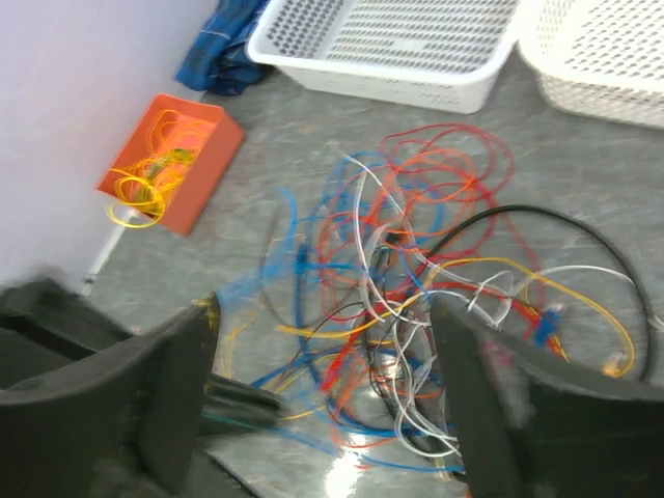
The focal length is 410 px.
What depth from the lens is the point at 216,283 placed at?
0.56m

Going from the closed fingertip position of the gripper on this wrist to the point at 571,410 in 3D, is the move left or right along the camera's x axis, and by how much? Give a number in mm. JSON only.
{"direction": "right", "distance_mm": 41}

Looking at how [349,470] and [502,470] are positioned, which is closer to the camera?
[502,470]

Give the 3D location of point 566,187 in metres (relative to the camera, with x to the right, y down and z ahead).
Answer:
(0.247, -0.065, 0.419)

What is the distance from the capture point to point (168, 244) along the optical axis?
63.3 cm

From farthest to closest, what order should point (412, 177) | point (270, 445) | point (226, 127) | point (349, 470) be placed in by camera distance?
point (226, 127) > point (412, 177) > point (270, 445) > point (349, 470)

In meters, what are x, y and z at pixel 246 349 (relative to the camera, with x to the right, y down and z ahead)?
(-0.105, 0.124, 0.507)

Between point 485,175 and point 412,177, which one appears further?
point 412,177

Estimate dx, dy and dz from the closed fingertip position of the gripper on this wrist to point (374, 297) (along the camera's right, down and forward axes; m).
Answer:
(0.051, 0.033, 0.310)

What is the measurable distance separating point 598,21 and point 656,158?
7.42 inches

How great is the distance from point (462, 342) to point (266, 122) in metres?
0.59

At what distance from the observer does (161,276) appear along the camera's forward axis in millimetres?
614

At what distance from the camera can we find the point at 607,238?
0.39 m

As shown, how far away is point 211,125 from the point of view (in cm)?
68.7

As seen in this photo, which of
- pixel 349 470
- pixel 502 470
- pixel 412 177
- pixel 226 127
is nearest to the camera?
pixel 502 470

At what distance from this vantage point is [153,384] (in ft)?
0.31

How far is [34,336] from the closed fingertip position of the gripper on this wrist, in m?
0.12

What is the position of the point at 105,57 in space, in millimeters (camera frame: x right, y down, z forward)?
(-369, -316, 658)

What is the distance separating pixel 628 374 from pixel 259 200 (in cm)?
46.7

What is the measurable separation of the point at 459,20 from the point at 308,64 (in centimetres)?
22.8

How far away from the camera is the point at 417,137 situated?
0.52m

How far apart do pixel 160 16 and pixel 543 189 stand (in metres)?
0.69

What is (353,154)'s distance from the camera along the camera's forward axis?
0.55 metres

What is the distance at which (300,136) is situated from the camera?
599 mm

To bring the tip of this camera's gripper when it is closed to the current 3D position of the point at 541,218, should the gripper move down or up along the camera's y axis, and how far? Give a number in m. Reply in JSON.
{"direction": "up", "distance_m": 0.053}

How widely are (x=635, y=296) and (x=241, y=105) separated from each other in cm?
60.4

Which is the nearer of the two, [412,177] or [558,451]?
[558,451]
